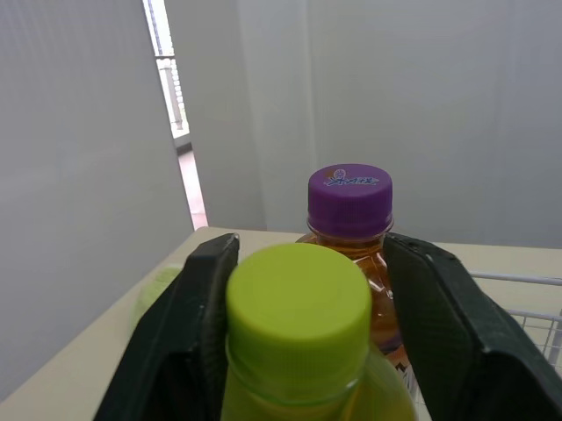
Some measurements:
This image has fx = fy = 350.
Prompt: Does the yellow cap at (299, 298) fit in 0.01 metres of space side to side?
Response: no

